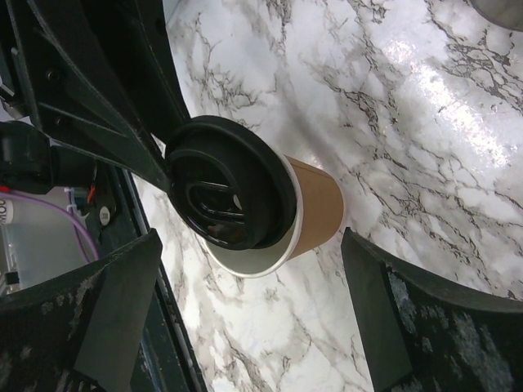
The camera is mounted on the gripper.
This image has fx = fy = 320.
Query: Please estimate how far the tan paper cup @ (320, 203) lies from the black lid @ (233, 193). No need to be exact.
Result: about 7 centimetres
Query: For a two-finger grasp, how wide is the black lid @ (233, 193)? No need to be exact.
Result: about 8 centimetres
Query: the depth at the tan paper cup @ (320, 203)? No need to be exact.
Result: about 21 centimetres
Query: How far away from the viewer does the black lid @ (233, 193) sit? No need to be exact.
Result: about 17 centimetres
